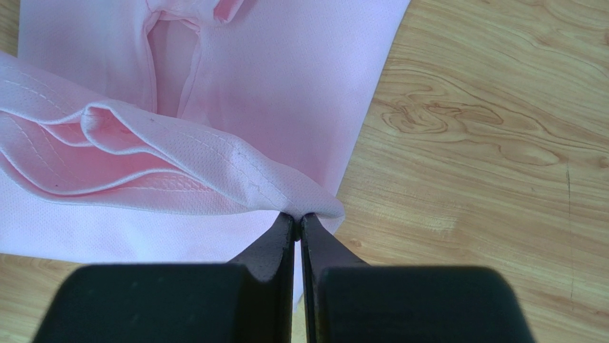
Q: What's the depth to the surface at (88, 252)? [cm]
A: 23.8 cm
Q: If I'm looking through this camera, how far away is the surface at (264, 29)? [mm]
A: 196 mm
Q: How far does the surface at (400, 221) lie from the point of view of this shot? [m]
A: 0.230 m
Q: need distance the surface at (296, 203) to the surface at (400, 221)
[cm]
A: 13.1 cm
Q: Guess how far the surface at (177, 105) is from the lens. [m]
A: 0.211 m
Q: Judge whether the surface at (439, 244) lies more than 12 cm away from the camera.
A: yes
